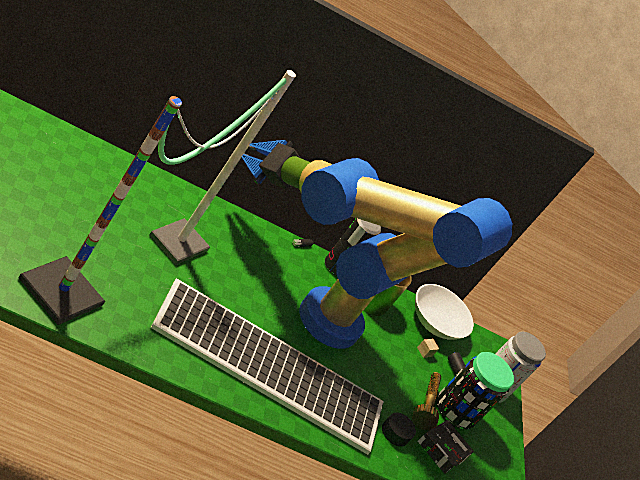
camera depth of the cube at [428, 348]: 2.5 m
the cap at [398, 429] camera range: 2.3 m
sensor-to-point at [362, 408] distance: 2.3 m
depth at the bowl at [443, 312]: 2.6 m
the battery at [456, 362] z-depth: 2.5 m
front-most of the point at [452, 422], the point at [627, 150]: the point at [452, 422]
